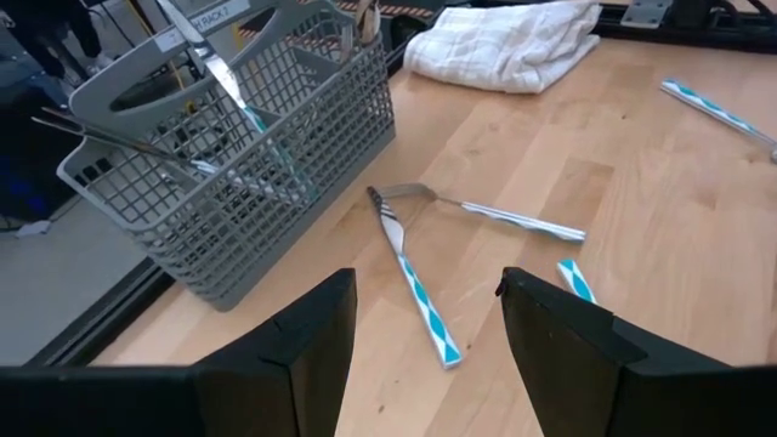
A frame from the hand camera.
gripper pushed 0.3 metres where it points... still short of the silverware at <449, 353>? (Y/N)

N

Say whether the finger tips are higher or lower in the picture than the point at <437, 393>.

higher

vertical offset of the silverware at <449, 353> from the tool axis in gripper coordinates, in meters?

0.147 metres down

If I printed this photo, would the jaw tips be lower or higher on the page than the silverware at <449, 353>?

higher

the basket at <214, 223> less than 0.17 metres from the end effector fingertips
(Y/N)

N

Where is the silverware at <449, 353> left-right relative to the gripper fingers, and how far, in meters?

0.035 metres to the right

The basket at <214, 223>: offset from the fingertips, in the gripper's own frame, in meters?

0.159 metres to the left, 0.057 metres down, 0.210 metres forward

